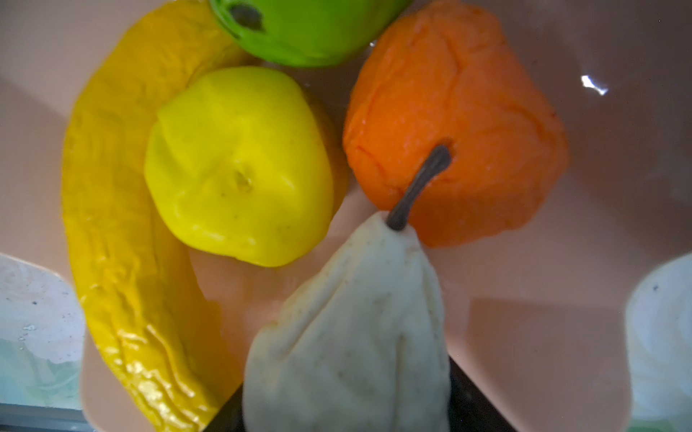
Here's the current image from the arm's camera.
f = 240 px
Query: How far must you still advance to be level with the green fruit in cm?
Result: 1.4 cm.
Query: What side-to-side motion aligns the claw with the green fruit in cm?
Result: 1.1 cm left.
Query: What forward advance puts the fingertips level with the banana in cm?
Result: 0.8 cm.
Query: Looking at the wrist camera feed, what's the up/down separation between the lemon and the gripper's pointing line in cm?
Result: 7.0 cm up.
